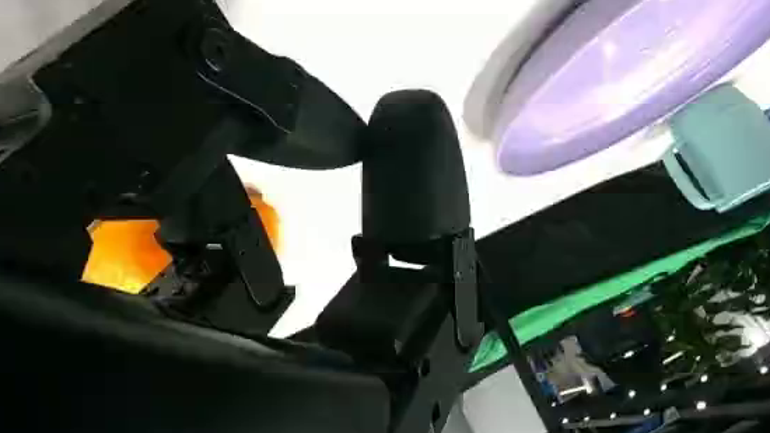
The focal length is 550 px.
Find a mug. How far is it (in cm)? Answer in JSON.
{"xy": [732, 147], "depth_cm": 46.8}
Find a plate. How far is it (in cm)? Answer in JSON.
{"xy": [676, 30], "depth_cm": 31.1}
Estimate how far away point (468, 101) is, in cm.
27.8
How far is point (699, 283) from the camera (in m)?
3.89
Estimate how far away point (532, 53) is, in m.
0.25
